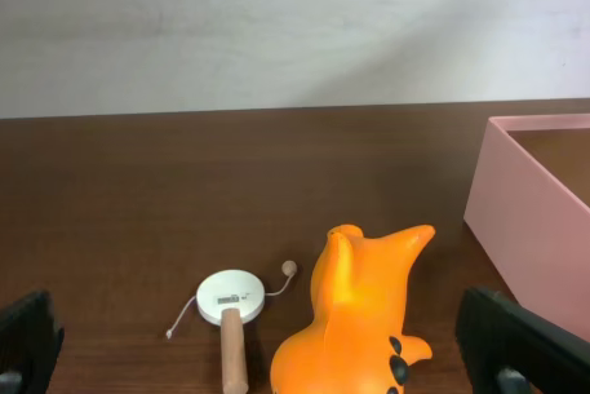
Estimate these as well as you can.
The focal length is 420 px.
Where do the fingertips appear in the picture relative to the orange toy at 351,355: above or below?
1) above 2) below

1

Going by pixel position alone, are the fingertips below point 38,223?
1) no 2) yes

2

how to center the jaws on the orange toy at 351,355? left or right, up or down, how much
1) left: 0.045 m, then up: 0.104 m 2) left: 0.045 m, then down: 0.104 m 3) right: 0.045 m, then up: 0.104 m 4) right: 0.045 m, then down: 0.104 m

4

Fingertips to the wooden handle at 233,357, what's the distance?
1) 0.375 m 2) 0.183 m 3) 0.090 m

2

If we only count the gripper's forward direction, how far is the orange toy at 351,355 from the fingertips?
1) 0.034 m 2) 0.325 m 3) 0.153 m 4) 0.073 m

4

